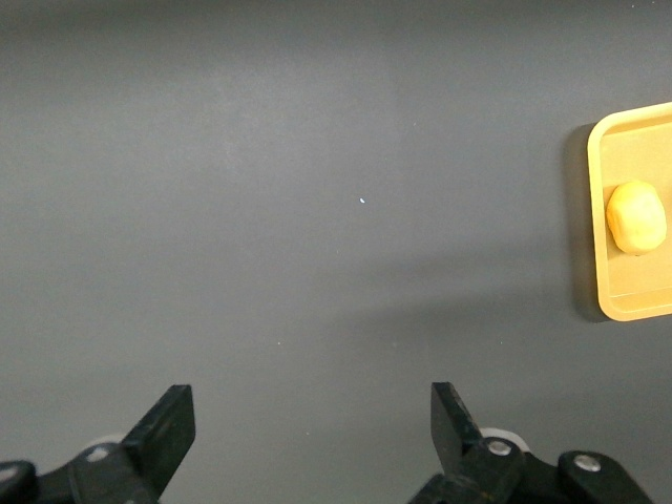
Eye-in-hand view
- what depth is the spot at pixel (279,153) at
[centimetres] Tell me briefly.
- 51.5 cm, roughly.
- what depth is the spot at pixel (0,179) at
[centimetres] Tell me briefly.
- 52.3 cm, roughly.
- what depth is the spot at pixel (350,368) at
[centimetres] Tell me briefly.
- 56.8 cm, roughly.
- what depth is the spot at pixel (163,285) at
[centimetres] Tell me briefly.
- 54.8 cm, roughly.
